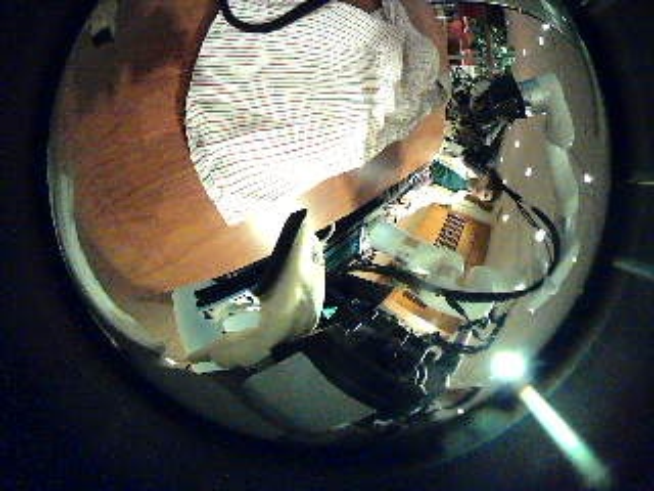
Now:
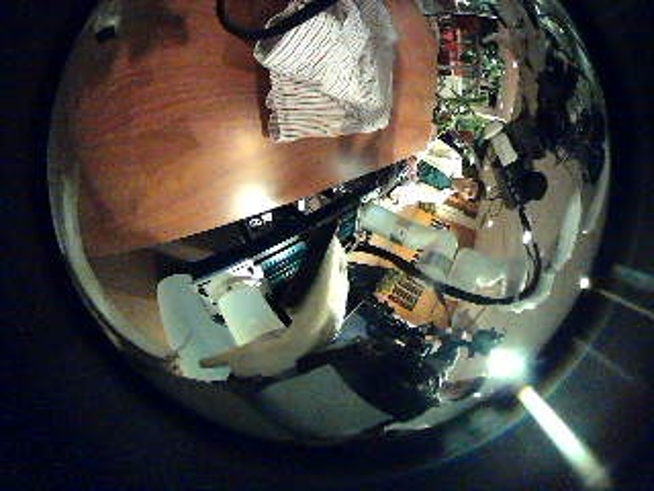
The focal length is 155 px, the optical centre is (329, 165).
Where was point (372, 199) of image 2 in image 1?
[379, 215]
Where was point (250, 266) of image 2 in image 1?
[249, 296]
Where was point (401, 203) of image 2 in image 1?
[413, 206]
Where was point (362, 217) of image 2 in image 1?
[367, 236]
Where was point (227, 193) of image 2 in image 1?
[207, 256]
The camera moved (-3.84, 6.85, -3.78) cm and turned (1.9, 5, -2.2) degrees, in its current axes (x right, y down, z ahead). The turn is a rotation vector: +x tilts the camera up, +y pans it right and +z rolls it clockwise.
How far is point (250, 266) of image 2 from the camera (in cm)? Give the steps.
Same point in image 1: (249, 296)
Lens distortion: too large to triangulate
Depth ≈ 23.9 cm
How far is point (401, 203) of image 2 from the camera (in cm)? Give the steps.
Same point in image 1: (413, 206)
Lens distortion: too large to triangulate
Depth ≈ 110.8 cm
